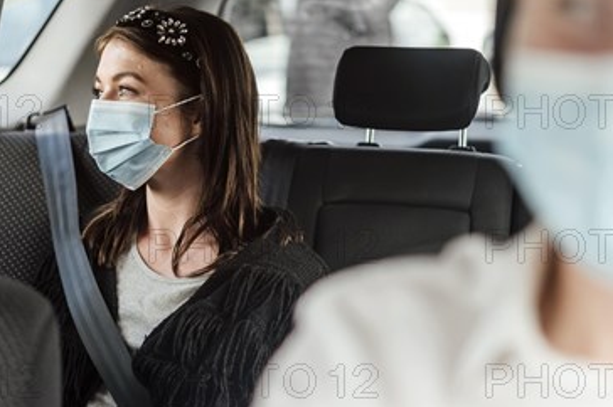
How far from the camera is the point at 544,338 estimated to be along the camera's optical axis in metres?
0.77

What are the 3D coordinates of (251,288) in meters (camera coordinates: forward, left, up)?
(1.68, 0.07, -0.11)

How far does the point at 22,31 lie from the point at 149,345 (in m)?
1.05

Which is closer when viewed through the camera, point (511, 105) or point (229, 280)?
point (511, 105)

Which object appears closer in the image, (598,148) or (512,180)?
(598,148)

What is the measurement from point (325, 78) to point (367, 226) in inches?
36.2

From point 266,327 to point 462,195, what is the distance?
32 cm

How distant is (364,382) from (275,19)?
83.4 inches

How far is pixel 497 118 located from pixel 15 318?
64cm

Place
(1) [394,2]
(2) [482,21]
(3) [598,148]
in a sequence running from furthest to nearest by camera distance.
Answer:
(1) [394,2], (2) [482,21], (3) [598,148]

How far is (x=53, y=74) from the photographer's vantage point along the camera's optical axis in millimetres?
2634

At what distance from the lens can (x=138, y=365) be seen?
68.3 inches

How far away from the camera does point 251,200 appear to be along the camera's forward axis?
1837mm

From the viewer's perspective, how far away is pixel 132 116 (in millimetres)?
1780

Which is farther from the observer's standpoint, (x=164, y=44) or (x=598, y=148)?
(x=164, y=44)

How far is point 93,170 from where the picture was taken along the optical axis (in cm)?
200

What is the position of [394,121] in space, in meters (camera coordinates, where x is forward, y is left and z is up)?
(1.81, -0.13, 0.12)

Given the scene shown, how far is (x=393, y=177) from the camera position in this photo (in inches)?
77.6

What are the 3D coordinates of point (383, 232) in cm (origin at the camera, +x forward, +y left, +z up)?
(172, -10, -4)

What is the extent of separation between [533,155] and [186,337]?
1001mm

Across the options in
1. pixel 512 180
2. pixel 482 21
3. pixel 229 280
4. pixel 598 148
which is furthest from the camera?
pixel 229 280

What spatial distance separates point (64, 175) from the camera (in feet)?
6.28

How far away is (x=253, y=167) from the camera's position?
185cm
